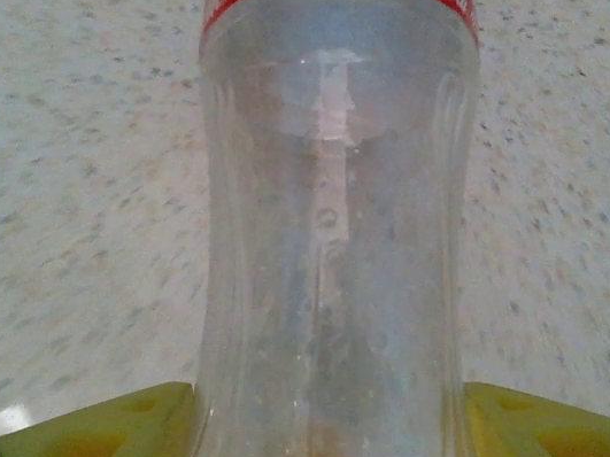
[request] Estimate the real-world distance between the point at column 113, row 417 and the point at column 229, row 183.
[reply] 100 mm.
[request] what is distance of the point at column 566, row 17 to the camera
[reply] 178 mm.
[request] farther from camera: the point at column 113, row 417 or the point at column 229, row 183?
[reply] The point at column 229, row 183.
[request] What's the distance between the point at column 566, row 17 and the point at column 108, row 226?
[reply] 195 mm.
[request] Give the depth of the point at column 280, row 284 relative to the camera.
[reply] 154 mm.
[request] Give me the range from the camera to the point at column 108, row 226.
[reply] 159 mm.
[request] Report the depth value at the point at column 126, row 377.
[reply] 152 mm.
